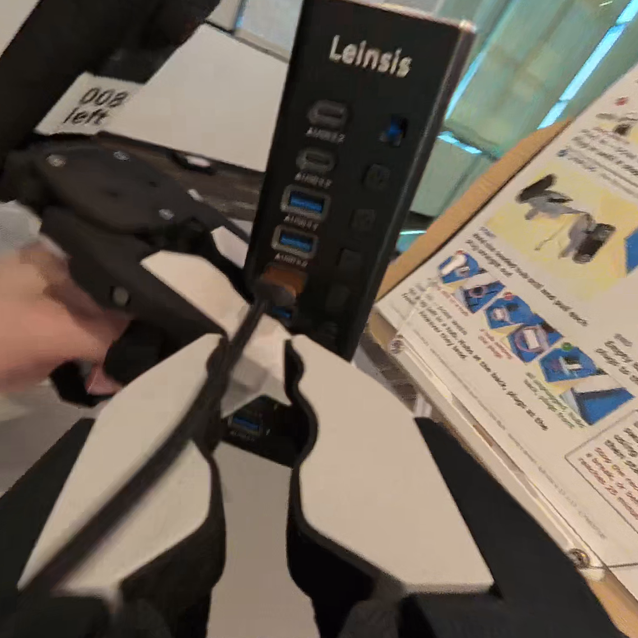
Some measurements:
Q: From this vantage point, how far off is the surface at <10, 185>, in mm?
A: 164 mm.
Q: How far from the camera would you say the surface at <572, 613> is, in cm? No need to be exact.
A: 6 cm.
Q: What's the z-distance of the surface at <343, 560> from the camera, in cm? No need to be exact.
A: 6 cm.
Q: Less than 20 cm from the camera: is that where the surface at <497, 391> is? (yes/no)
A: No.
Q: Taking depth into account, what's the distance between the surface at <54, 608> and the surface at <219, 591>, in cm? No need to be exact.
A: 29 cm.
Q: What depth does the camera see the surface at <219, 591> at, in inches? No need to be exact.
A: 11 in.
